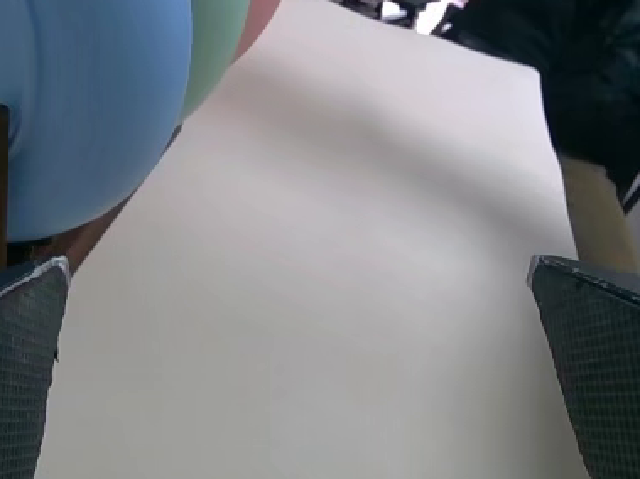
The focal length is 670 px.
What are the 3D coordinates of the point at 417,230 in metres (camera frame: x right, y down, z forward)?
(0.054, -0.005, 0.385)

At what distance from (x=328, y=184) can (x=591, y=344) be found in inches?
12.13

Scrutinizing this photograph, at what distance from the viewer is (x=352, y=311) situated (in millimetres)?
307

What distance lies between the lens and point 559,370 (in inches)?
3.93

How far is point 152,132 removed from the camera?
0.665ft

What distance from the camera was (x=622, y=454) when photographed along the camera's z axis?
0.271 ft

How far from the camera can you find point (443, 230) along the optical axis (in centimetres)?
39.3

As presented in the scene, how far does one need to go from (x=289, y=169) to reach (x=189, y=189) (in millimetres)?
73

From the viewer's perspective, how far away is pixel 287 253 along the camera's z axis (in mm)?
327

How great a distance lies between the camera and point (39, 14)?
168 mm

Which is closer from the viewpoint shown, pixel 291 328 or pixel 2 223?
pixel 2 223

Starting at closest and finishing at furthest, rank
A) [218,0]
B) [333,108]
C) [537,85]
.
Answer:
1. [218,0]
2. [333,108]
3. [537,85]

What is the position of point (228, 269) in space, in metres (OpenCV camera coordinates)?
(-0.042, 0.014, 0.303)

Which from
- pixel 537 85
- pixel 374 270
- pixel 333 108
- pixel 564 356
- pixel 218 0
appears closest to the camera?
pixel 564 356

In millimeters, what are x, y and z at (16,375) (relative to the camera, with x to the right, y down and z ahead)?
(-37, 17, 78)

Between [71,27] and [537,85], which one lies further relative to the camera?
[537,85]

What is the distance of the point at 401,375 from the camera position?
0.285 metres

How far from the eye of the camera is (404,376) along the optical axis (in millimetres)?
284

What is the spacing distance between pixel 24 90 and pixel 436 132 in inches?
14.47

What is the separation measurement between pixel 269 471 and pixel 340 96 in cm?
33.6

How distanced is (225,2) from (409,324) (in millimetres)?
163

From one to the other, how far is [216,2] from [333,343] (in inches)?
5.72

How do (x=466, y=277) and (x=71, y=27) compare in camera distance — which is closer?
(x=71, y=27)
